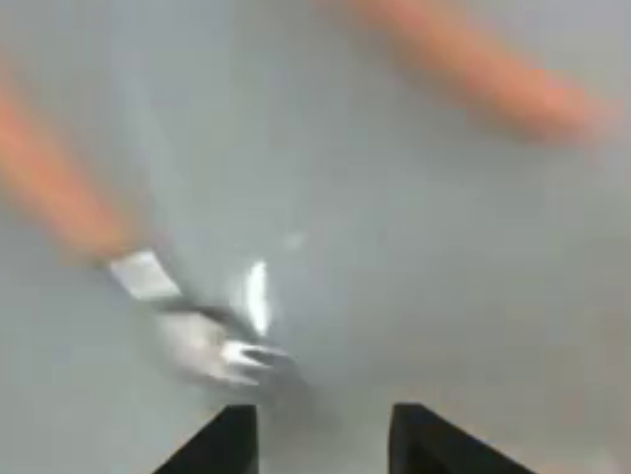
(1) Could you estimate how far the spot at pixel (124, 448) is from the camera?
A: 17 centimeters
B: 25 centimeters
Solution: B: 25 centimeters
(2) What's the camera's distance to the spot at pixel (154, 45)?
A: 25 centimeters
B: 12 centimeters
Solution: A: 25 centimeters
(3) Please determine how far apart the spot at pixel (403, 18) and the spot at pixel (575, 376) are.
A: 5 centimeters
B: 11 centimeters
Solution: B: 11 centimeters
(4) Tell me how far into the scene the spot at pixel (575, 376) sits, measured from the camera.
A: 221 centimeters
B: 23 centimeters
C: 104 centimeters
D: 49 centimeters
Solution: B: 23 centimeters
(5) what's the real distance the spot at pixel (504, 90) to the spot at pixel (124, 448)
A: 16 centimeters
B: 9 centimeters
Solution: A: 16 centimeters
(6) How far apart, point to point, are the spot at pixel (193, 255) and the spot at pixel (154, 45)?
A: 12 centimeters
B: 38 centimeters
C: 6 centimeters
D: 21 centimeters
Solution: C: 6 centimeters
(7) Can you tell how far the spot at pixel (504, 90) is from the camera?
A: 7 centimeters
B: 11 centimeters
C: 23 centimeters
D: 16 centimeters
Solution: C: 23 centimeters
